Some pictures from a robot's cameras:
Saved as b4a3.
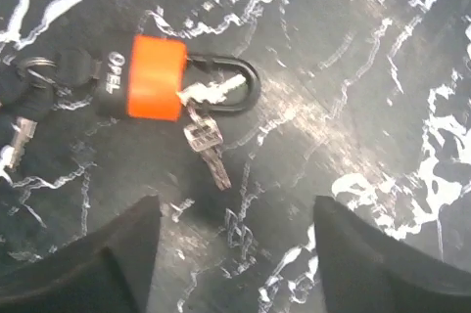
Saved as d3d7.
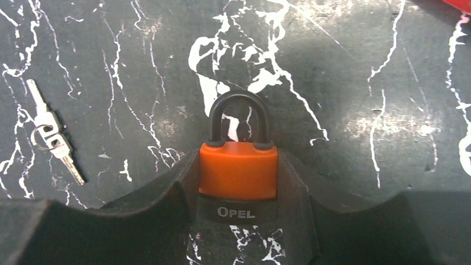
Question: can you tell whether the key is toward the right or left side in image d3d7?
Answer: left

